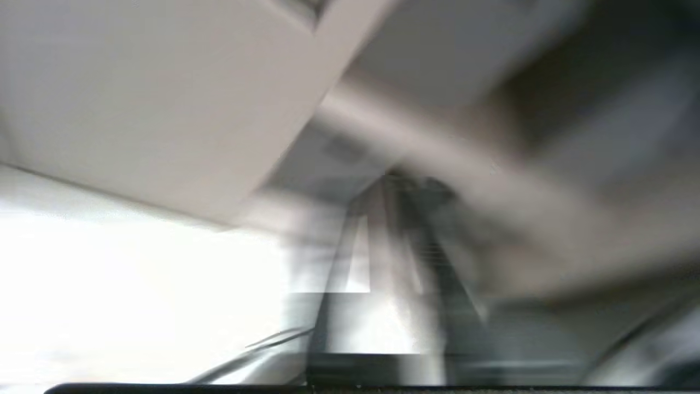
camera range to the spot at pixel [246, 351]: 0.704 m
measured distance the spot at pixel [672, 369] to the spot at pixel [480, 276]: 0.509 m
distance from camera to the spot at pixel [484, 260]: 1.117 m
greater camera distance (the spot at pixel [588, 64], the spot at pixel [480, 276]): The spot at pixel [480, 276]
